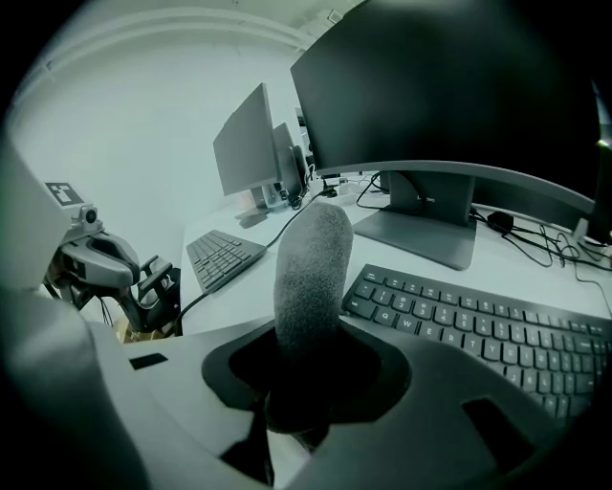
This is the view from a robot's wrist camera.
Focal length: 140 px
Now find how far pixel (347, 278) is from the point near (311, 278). Around 11.7 cm.
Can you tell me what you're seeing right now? A greenish-tinted wide-angle view of a white desk with monitors, keyboards and loose cables, with a robot arm and gripper off to the left and a fuzzy grey rounded finger in the foreground.
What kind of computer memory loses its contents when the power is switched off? Volatile memory, such as RAM
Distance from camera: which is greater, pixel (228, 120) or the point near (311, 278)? Pixel (228, 120), I'd say.
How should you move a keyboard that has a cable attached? Lift it gently without tugging the cable.
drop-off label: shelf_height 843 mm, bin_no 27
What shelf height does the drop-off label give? 843 mm
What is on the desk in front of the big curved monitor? A dark keyboard
